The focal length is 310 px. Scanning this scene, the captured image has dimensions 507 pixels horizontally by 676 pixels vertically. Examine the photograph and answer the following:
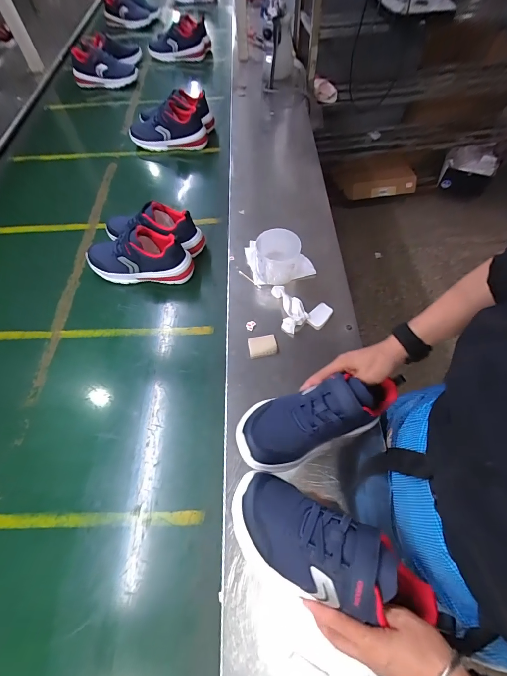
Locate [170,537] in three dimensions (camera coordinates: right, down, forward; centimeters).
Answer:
(-12.9, 30.9, 48.3)

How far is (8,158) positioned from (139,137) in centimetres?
42.3

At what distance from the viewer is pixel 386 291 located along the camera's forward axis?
1544mm

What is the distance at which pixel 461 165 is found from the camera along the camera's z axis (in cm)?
162.8

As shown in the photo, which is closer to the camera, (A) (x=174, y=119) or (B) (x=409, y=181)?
(A) (x=174, y=119)

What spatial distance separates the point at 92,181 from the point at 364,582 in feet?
4.19

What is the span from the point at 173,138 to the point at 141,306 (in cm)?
63.4

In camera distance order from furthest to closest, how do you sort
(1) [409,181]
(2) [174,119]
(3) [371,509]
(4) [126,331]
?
1. (1) [409,181]
2. (2) [174,119]
3. (4) [126,331]
4. (3) [371,509]

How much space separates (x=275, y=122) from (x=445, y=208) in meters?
1.13

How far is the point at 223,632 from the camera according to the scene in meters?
0.41

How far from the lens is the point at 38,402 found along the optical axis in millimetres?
600

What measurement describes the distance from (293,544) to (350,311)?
1.458 feet

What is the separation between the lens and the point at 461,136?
1.57 meters

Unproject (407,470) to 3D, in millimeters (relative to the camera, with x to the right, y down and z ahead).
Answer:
(193, 166, 391)

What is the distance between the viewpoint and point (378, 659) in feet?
0.95

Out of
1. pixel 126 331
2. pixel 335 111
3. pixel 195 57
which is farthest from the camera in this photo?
pixel 335 111

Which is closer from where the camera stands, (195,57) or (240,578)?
(240,578)

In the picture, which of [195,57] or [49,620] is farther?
[195,57]

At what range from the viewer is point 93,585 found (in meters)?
0.46

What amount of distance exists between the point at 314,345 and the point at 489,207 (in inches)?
70.47

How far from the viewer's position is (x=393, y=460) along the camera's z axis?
43.7cm

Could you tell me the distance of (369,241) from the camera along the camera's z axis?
1663 millimetres

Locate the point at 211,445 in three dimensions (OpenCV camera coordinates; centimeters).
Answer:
(-7.5, 19.2, 55.4)
